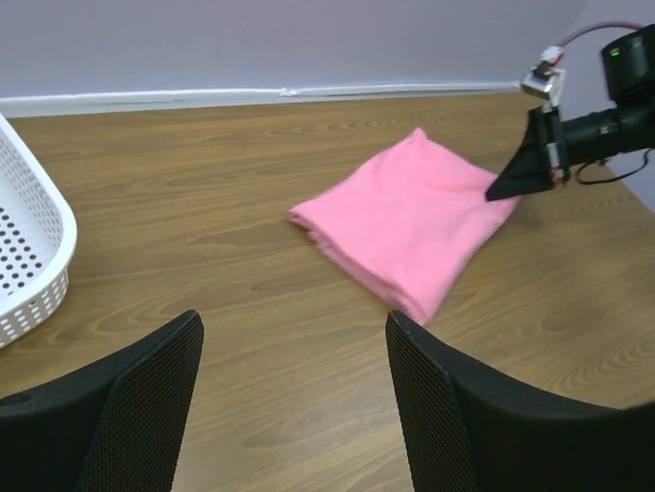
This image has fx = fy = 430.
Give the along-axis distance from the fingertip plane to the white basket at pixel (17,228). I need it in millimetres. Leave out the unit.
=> 221
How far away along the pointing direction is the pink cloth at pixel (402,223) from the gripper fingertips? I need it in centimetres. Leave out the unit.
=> 30.3
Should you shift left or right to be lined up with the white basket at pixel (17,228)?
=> left
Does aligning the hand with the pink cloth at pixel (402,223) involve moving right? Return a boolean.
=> true
